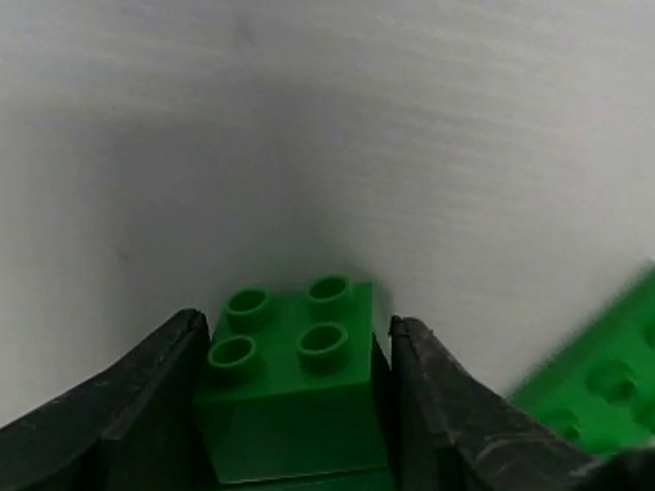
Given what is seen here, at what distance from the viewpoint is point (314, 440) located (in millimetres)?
124

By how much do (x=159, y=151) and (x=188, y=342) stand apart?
39 millimetres

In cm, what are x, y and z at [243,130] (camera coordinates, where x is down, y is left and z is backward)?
(-2.1, 1.6, -14.0)

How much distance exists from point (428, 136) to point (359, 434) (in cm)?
5.6

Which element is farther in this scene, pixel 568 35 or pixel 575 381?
pixel 575 381

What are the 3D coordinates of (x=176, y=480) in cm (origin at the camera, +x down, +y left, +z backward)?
(3.4, 2.2, -11.0)

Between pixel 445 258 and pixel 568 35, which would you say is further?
pixel 445 258

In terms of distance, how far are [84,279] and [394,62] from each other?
0.251ft

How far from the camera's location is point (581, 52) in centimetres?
13.4

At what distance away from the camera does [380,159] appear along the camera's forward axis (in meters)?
0.14

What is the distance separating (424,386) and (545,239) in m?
0.06

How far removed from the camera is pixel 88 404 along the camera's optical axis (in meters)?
0.10

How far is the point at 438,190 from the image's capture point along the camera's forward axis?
0.481 ft

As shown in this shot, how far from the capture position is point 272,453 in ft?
0.41

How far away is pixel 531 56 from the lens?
0.13m

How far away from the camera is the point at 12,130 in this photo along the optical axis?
13.9 cm

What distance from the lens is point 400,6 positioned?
0.425 ft

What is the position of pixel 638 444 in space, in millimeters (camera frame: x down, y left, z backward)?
(45, -70, -167)

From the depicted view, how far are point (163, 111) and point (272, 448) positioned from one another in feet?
0.21

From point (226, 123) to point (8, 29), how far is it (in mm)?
41
